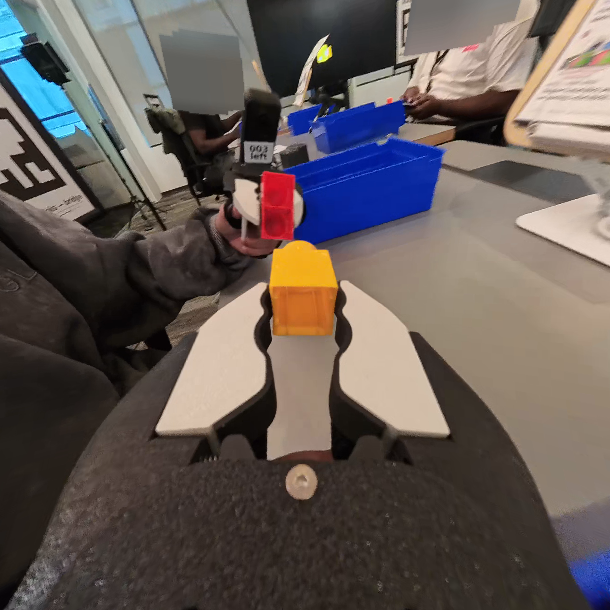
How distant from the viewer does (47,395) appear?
25.6cm

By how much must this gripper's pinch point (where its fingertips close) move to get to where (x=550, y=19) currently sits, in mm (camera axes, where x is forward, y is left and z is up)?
(645, -757, 870)

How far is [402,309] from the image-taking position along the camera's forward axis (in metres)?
0.32

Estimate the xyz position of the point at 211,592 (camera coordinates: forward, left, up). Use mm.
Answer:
(37, 14, -42)

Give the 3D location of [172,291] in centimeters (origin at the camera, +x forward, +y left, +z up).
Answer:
(42.8, 22.2, 2.3)

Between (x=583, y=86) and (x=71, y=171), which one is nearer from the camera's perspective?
(x=583, y=86)

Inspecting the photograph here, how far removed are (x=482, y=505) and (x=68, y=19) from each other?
5.88 meters

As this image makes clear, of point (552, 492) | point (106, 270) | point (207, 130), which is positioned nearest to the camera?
point (552, 492)

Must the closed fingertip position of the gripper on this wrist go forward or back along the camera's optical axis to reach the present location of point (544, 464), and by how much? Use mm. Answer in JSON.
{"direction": "forward", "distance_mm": 37}

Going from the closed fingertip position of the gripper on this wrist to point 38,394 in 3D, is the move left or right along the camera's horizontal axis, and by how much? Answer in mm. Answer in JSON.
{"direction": "left", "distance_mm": 259}

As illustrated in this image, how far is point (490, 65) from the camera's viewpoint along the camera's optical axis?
1.01m

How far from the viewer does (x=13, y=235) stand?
0.994 ft

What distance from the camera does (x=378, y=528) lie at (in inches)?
1.71

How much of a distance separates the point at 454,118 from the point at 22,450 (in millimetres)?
1599

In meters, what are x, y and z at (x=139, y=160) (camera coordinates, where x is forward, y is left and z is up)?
(4.267, 2.757, 2.407)

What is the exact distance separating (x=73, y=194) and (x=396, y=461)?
861mm

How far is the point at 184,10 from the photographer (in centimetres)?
353.8

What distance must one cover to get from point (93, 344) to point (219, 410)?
15.58 inches

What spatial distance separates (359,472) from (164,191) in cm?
581.8

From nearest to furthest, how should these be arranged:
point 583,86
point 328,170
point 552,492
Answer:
point 552,492 < point 583,86 < point 328,170

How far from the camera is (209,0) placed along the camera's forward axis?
350.8 centimetres

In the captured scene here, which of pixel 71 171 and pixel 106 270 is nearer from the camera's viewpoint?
pixel 106 270

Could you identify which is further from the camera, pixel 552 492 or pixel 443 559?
pixel 552 492

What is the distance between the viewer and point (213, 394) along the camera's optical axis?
0.231 feet

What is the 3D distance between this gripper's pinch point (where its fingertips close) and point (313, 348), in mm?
173

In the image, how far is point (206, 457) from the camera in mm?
63

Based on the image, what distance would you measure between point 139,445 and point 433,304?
32.6cm
